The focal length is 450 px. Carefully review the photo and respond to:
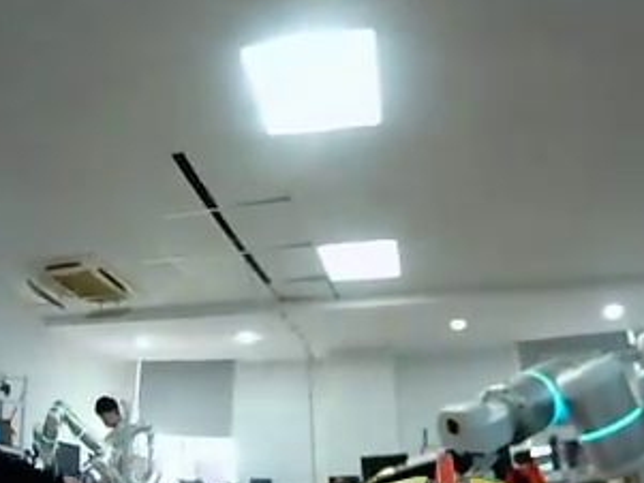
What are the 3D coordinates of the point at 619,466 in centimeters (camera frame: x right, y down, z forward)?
(39.9, 31.9, 47.4)

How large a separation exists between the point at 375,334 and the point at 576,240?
2.365 m

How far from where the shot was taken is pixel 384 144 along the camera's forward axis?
7.870 feet

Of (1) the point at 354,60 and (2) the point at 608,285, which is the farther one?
(2) the point at 608,285

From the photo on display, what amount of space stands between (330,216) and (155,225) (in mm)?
1278

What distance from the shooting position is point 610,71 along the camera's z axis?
1.736 metres

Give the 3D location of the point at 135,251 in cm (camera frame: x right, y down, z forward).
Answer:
(-152.4, 4.3, 345.9)

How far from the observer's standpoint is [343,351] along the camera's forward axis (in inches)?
206.50

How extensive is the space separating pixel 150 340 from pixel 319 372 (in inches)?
82.99

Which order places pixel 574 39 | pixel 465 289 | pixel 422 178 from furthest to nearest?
pixel 465 289, pixel 422 178, pixel 574 39

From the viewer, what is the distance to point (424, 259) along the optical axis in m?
3.538

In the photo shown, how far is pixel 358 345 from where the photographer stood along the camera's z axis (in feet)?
16.406

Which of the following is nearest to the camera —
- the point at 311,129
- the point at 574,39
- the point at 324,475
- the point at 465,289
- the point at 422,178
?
the point at 574,39

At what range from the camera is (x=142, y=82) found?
201.6 centimetres

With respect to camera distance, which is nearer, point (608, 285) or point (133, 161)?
point (133, 161)

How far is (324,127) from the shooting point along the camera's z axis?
2236 millimetres

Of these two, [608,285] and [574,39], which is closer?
[574,39]

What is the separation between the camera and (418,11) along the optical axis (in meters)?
1.661

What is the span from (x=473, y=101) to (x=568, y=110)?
20.03 inches

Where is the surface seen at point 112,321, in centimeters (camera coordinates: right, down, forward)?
(-233.4, 77.7, 452.0)

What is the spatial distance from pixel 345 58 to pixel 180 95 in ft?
2.737

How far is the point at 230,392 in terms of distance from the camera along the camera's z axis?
5.475 meters

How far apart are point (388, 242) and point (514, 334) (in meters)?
2.433
